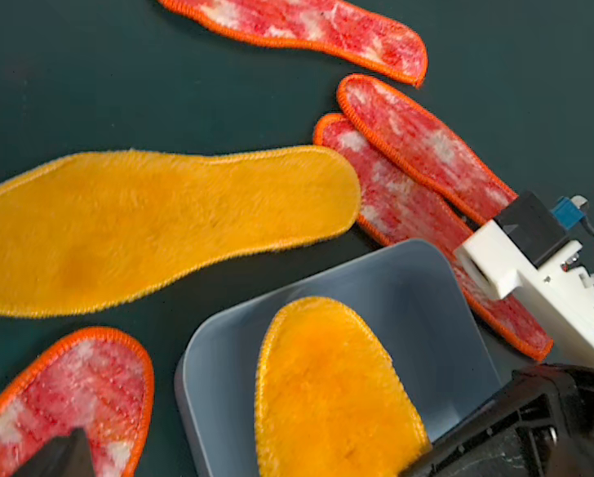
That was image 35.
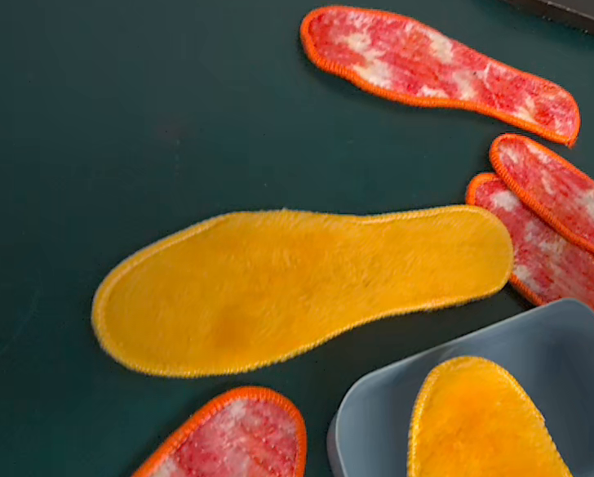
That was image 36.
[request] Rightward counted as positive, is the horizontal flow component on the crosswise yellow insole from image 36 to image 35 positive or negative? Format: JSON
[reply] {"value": "negative"}
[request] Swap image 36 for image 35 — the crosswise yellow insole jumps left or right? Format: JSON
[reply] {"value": "left"}
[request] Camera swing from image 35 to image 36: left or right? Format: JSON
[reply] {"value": "left"}
